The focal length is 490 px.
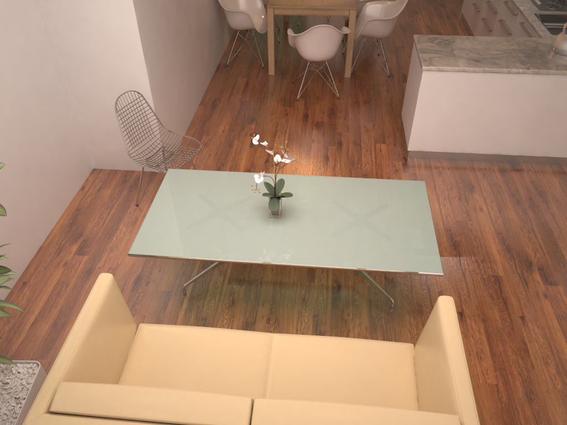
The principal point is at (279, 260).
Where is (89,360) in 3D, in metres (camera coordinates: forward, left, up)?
(2.24, 0.87, -0.46)

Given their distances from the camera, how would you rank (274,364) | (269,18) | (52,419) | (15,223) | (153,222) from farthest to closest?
(269,18) > (15,223) > (153,222) > (274,364) > (52,419)

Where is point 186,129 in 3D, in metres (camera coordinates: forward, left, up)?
(5.14, 0.98, 1.37)

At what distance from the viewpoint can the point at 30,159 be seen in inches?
144

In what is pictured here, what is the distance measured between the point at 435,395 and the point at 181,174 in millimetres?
2328

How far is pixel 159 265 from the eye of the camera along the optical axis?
3.67m

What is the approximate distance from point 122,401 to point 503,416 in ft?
6.85

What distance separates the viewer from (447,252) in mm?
3752

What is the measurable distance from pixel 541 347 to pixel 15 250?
3.65m

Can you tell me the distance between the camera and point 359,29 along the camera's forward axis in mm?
6044

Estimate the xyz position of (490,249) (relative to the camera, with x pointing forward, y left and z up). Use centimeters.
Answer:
(378, -163, 8)

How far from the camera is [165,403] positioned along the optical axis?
192cm

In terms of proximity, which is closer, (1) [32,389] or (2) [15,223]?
(1) [32,389]

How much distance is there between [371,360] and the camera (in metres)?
2.54

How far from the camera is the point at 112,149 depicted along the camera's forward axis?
4476mm

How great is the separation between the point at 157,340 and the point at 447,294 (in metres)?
2.01

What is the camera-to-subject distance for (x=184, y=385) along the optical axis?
245 centimetres

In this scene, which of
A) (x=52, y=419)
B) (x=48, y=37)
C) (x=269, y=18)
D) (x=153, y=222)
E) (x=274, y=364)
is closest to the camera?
(x=52, y=419)

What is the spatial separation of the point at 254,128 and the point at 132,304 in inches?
101

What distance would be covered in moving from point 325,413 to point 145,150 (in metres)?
3.33

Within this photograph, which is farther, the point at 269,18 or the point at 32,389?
the point at 269,18

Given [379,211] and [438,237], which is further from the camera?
[438,237]

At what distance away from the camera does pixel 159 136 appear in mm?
4336
